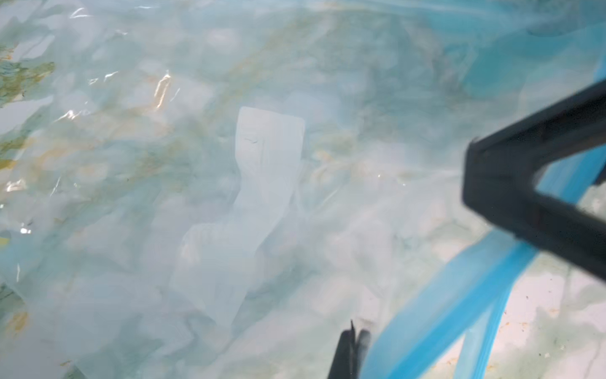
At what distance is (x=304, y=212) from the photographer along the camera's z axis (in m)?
0.237

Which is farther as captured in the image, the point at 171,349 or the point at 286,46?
the point at 286,46

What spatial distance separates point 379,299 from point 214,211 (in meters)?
0.149

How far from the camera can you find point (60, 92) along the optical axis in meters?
0.312

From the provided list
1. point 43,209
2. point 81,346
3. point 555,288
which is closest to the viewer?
point 555,288

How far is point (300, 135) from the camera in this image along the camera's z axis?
0.255 metres

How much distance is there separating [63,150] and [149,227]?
0.111 m

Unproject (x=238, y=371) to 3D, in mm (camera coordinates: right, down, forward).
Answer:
(-44, 122, 216)

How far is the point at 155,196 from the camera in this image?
26.4 cm

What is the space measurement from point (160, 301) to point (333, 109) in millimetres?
203

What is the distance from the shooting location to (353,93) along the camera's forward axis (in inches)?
10.12

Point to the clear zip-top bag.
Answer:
(194,166)

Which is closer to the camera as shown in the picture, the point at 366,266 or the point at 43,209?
the point at 366,266

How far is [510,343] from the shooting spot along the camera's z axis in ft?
0.602

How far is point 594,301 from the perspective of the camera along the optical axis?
178 millimetres

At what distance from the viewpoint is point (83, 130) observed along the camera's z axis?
0.295m

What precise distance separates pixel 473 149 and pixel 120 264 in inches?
10.71

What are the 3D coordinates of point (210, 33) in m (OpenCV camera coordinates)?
(-0.090, -0.147, 0.303)
